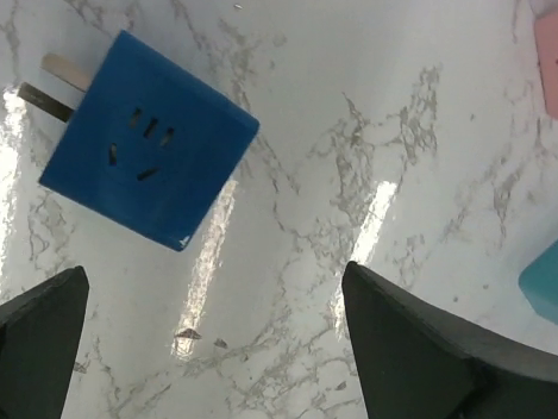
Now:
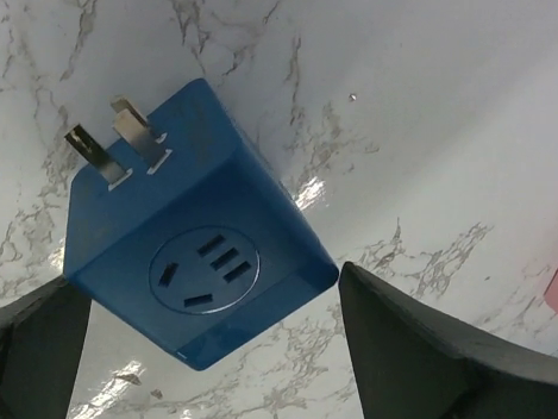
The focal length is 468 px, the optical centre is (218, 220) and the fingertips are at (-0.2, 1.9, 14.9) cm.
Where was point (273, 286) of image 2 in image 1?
[202, 146]
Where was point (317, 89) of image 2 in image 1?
[204, 13]
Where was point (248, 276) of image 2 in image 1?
[177, 140]
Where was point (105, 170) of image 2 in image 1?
[69, 119]
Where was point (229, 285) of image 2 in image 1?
[167, 151]
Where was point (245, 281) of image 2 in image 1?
[178, 144]
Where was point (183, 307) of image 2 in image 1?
[138, 181]
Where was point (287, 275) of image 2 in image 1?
[210, 135]
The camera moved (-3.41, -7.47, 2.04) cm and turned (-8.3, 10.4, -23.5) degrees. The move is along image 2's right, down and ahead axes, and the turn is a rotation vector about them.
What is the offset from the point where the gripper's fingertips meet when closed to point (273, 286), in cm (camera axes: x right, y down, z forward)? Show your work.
Same point in image 1: (202, 146)
Lens distortion: small
Corrected for the turn = (202, 146) rotated by (8.3, -10.4, 23.5) degrees = (163, 56)
Parallax in y = 56 - 286 = -230 px
Pixels from centre = 56 - 220 = -164 px
Depth = (focal length * move down - pixels from centre * move ahead) / parallax = (468 * (-7.47) - (-164) * 2.04) / (-230) = (-3495.96 - (-334.56)) / (-230) = -3161.4 / (-230) = 13.7 cm
Right of the camera = (x - centre x) * depth / focal length = (273 - 218) * 13.7 / 468 = 1.6 cm
Down from the camera = (y - centre y) * depth / focal length = (286 - 220) * 13.7 / 468 = 1.9 cm
From the fingertips = (right, down, depth) - fingertips = (1.6, 1.9, 13.7) - (-0.2, 1.9, 14.9) = (1.8, 0.0, -1.2) cm
Would the fingertips close on that exact spot? yes
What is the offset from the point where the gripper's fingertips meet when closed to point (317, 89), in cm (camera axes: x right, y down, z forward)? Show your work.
Same point in image 1: (204, 13)
Lens distortion: small
Corrected for the turn = (204, 13) rotated by (8.3, -10.4, 23.5) degrees = (222, -79)
Parallax in y = -79 - 89 = -168 px
Pixels from centre = -79 - 220 = -299 px
Depth = (focal length * move down - pixels from centre * move ahead) / parallax = (468 * (-7.47) - (-299) * 2.04) / (-168) = (-3495.96 - (-609.96)) / (-168) = -2886 / (-168) = 17.2 cm
Right of the camera = (x - centre x) * depth / focal length = (317 - 218) * 17.2 / 468 = 3.6 cm
Down from the camera = (y - centre y) * depth / focal length = (89 - 220) * 17.2 / 468 = -4.8 cm
From the fingertips = (right, down, depth) - fingertips = (3.6, -4.8, 17.2) - (-0.2, 1.9, 14.9) = (3.8, -6.7, 2.3) cm
Would the fingertips close on that exact spot? no
